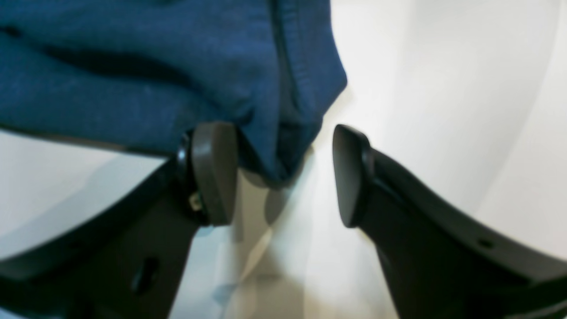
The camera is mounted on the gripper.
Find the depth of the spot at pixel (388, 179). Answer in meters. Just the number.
0.076

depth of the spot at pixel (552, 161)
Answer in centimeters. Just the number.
17.1

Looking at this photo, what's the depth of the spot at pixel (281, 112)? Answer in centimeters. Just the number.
10.5

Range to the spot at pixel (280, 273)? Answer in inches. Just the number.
5.1

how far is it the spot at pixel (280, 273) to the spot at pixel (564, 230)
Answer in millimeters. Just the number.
220

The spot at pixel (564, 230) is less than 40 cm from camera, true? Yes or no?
Yes.

